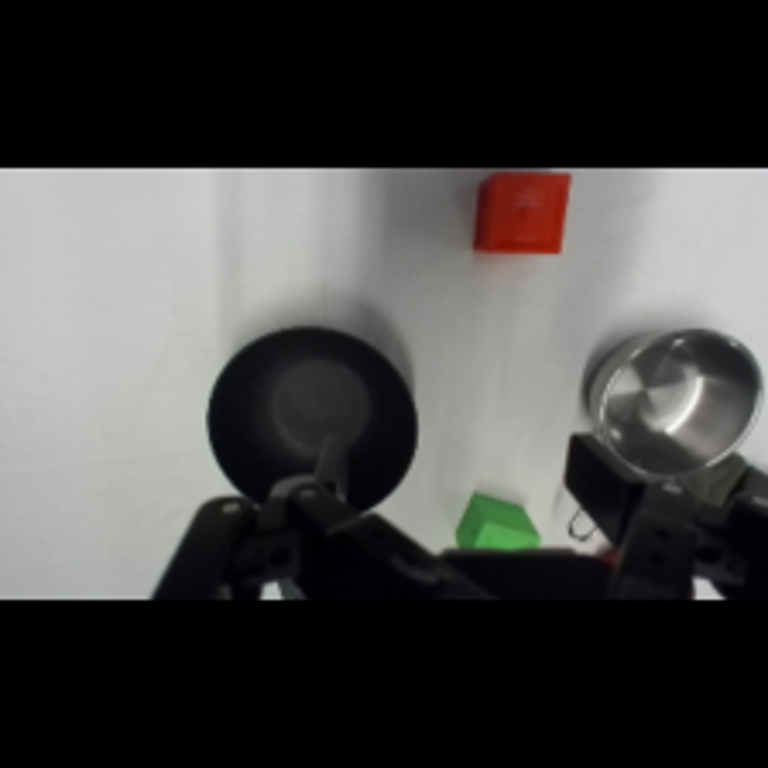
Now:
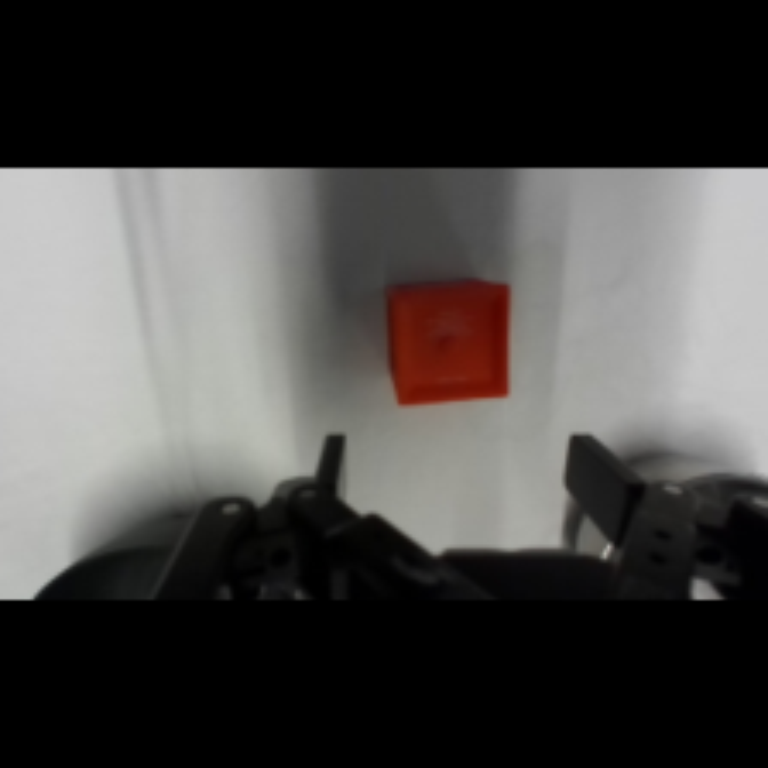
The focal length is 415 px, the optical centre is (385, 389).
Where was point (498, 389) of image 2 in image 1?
[555, 248]
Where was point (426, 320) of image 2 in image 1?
[513, 194]
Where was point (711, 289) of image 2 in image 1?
[709, 209]
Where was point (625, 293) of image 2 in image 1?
[647, 205]
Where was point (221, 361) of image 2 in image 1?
[358, 227]
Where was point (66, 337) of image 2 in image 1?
[258, 199]
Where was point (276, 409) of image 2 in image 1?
[390, 267]
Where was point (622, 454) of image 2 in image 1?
[631, 330]
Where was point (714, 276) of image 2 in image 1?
[713, 199]
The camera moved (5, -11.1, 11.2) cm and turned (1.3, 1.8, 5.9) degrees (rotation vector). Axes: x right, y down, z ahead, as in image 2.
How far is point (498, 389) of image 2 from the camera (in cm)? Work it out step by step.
Same point in image 1: (555, 248)
Lens distortion: small
Without the rotation = (555, 248) rotated by (-1.3, -1.8, -5.9) degrees = (524, 244)
Shift in y = 244 - 389 = -145 px
Pixels from centre = 244 - 389 = -145 px
Depth = (focal length * move down - pixels from centre * move ahead) / shift = (415 * (-11.1) - (-145) * 11.2) / (-145) = (-4606.5 - (-1624)) / (-145) = -2982.5 / (-145) = 20.6 cm
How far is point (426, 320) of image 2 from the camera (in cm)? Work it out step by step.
Same point in image 1: (513, 194)
Lens distortion: small
Without the rotation = (513, 194) rotated by (-1.3, -1.8, -5.9) degrees = (478, 196)
Shift in y = 196 - 320 = -124 px
Pixels from centre = 196 - 389 = -193 px
Depth = (focal length * move down - pixels from centre * move ahead) / shift = (415 * (-11.1) - (-193) * 11.2) / (-124) = (-4606.5 - (-2161.6)) / (-124) = -2444.9 / (-124) = 19.7 cm
